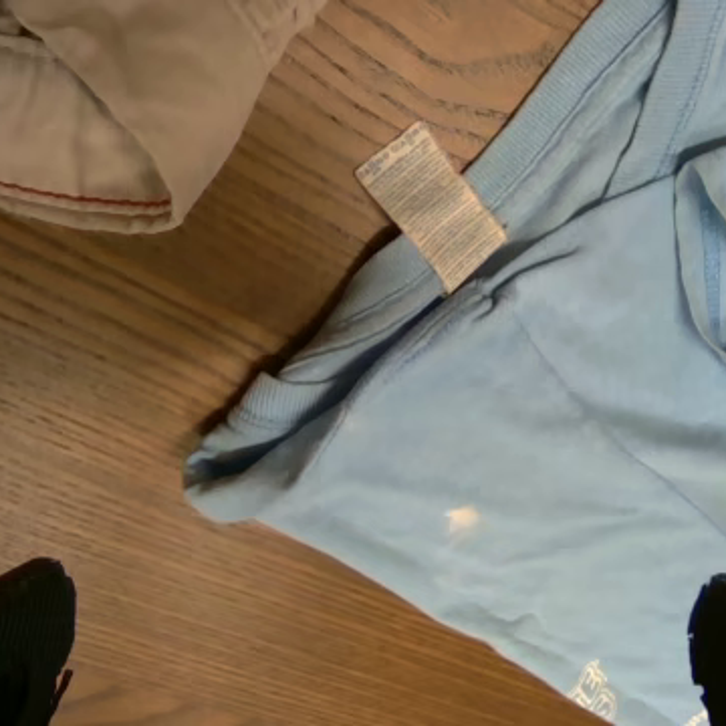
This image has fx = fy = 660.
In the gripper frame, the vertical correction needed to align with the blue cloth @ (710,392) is 4.8 centimetres down.
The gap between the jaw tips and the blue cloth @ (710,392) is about 20.3 centimetres.
